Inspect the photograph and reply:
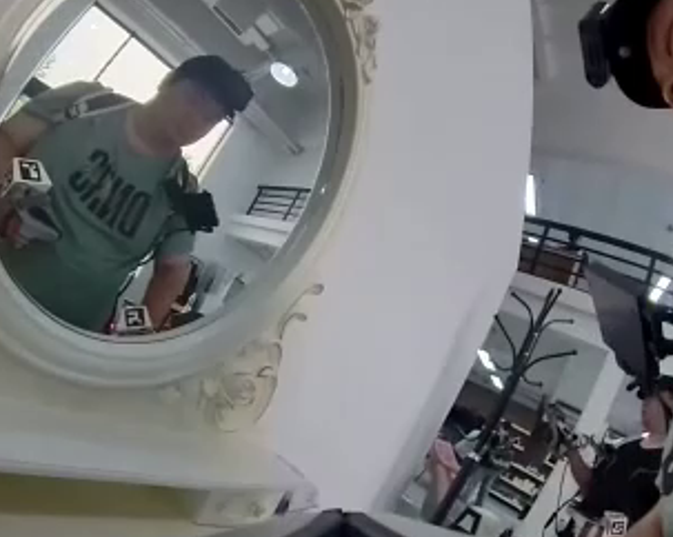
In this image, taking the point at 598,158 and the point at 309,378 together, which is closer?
the point at 309,378

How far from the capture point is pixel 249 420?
21.43 inches

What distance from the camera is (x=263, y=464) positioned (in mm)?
491

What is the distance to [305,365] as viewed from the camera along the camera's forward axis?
631 mm

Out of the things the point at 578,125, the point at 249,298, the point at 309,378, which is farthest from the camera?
the point at 578,125

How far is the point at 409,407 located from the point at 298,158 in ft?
3.229

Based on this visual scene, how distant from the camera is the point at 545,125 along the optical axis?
4.684 meters

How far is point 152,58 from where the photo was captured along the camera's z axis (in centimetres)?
36.8

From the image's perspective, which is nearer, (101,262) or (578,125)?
(101,262)

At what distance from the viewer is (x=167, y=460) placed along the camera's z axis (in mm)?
353

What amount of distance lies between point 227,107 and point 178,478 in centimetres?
49.6

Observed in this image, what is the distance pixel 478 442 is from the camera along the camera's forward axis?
1.155 metres

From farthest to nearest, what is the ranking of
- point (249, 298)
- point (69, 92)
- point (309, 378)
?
point (309, 378) > point (249, 298) > point (69, 92)

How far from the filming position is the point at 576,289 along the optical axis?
325.3 centimetres

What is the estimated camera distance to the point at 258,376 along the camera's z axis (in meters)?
0.542

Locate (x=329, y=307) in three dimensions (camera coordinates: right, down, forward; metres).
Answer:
(-0.013, 0.075, 0.646)

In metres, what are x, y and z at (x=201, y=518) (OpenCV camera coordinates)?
(-0.196, 0.340, 0.363)

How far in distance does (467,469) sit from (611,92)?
5.518 m

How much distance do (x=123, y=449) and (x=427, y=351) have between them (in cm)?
100.3

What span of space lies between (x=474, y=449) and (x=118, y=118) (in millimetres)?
1453

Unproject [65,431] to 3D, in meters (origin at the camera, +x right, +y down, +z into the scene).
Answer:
(-0.315, 0.170, 0.291)

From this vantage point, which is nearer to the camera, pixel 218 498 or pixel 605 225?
pixel 218 498

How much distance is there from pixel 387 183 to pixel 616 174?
18.315 feet
